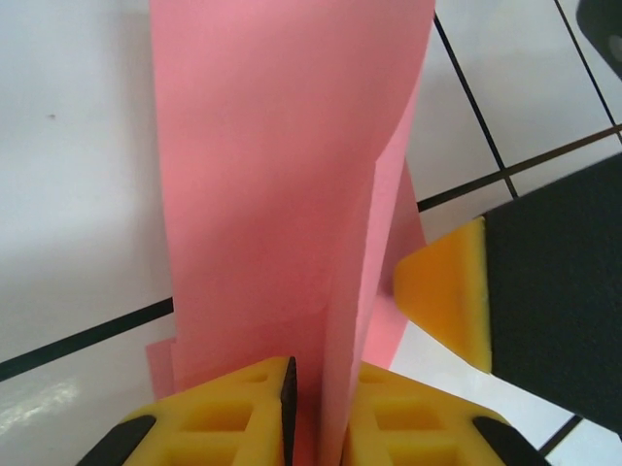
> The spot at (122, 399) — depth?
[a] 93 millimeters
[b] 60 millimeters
[a]
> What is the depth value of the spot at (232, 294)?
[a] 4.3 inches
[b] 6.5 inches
[a]
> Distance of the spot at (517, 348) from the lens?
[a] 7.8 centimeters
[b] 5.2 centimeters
[a]
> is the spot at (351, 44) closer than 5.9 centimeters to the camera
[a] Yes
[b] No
[b]
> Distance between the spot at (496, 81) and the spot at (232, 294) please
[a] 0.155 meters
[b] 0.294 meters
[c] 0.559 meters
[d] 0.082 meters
[a]
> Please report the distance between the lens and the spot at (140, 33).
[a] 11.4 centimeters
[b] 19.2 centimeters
[a]
